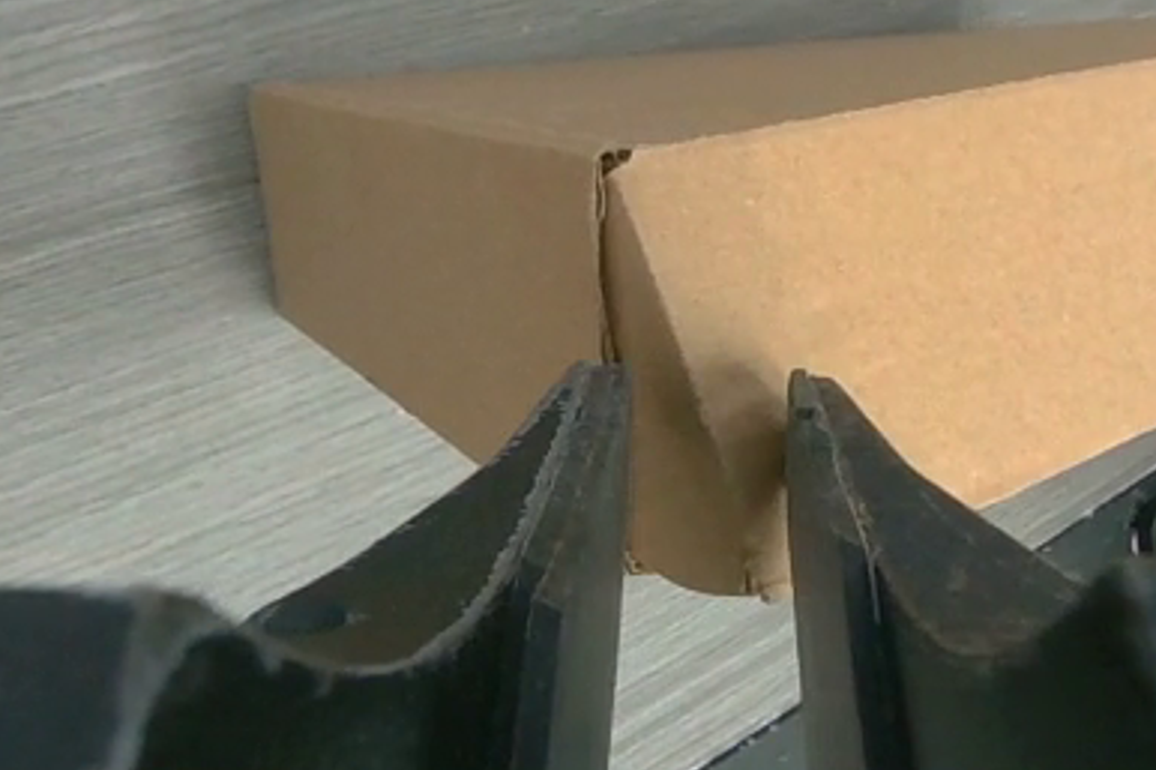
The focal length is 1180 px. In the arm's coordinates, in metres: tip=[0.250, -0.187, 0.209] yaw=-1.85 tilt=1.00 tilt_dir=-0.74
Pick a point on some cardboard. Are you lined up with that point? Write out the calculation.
Cardboard: at (1049, 238)
Going straight down, the gripper lands at: (691, 387)
Error right in the image ≈ 0.066 m
Error up in the image ≈ 0.018 m
Image right, in the arm's axes = (cos(yaw), sin(yaw)) = (cos(-1.85), sin(-1.85)) = (-0.276, -0.961)
Image up, in the arm's axes = (-sin(yaw), cos(yaw)) = (0.961, -0.276)
Move = error right · image right + error up · image up = 0.066 · (-0.276, -0.961) + 0.018 · (0.961, -0.276) = (-0.001, -0.068) m
Goal = tip + move = (0.250, -0.187) + (-0.001, -0.068) = (0.249, -0.255) m
Distance to move = √((-0.001)² + (-0.068)²) = 0.068 m
Lined up (within 0.02 m)? 0.068 ≥ 0.02, so no
